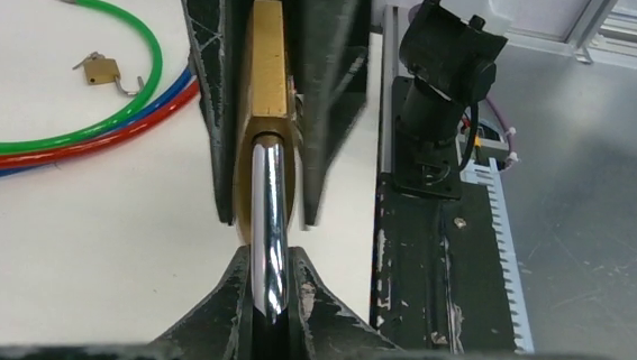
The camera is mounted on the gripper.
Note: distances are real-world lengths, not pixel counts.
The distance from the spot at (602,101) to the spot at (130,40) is 63 cm.
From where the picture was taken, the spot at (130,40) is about 60 cm away.
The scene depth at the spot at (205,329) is 8 cm.
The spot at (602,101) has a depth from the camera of 68 cm.
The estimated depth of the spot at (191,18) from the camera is 16 cm.
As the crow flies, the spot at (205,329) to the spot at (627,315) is 47 cm.
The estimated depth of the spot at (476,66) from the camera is 45 cm.
